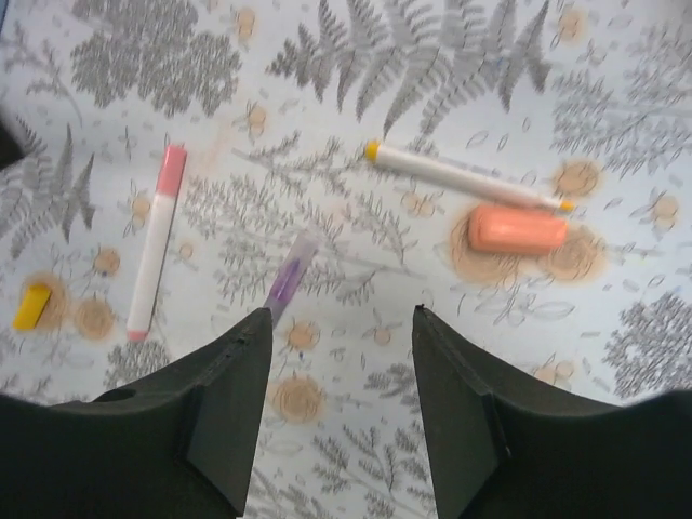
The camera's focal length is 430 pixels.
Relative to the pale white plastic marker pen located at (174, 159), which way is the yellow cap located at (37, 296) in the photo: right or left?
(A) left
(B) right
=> A
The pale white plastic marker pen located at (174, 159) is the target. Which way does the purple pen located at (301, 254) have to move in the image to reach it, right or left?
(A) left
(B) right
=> A
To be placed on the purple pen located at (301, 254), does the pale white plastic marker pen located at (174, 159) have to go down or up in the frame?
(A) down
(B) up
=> A
